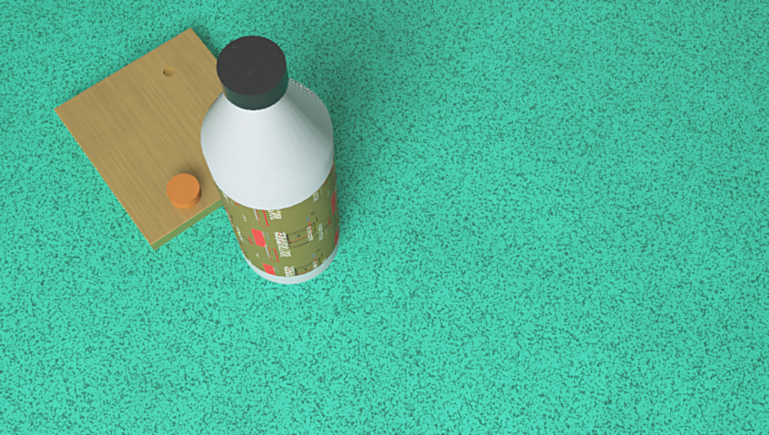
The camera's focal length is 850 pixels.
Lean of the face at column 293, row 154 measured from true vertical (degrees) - 26°
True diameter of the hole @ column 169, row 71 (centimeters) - 0.8 cm
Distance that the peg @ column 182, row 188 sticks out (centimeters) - 0.9 cm
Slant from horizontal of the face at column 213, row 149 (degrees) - 64°
